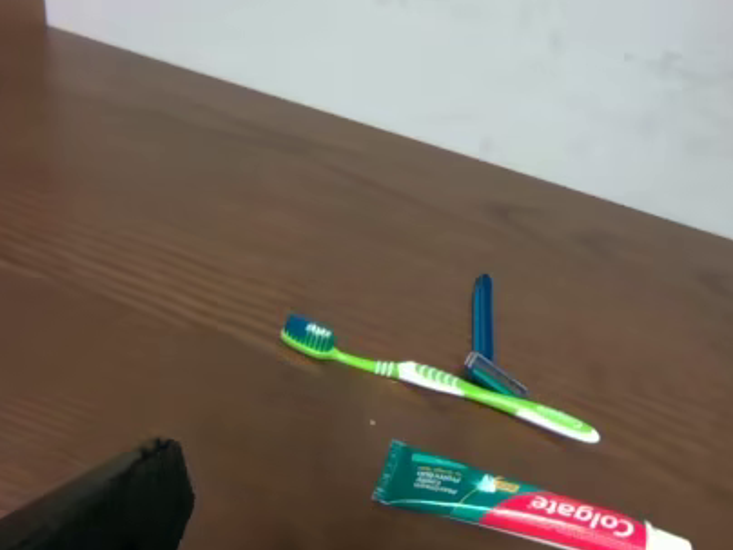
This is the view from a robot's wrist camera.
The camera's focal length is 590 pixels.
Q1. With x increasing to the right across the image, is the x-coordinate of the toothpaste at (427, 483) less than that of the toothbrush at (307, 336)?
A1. no

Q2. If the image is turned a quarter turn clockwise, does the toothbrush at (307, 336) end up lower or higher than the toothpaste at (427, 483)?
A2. higher

